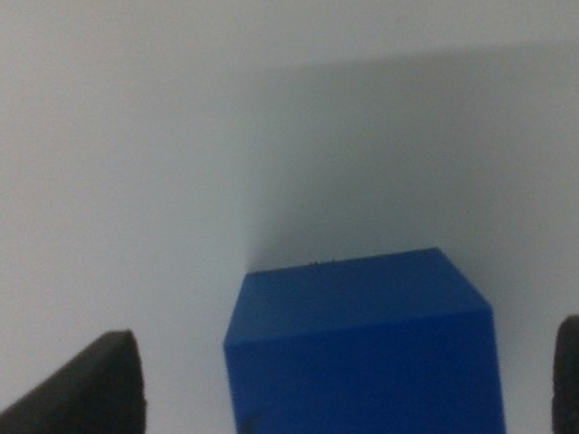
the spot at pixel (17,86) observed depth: 18 centimeters.
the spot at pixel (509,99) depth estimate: 18 centimeters.
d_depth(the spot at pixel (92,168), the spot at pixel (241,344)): 5 centimeters.
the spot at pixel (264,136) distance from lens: 18 centimeters.
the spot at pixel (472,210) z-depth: 18 centimeters.
